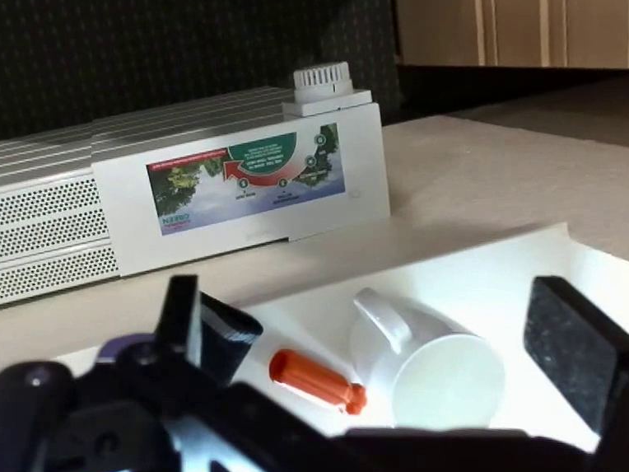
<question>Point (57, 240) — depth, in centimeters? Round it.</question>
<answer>58 centimeters.</answer>
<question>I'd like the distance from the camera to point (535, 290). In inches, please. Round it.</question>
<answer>6 inches.</answer>
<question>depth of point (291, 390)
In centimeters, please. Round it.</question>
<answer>48 centimeters.</answer>
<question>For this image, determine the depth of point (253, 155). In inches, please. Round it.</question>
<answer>24 inches.</answer>
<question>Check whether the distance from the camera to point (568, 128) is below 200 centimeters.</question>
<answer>Yes.</answer>
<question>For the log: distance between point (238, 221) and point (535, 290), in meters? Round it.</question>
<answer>0.49 meters.</answer>
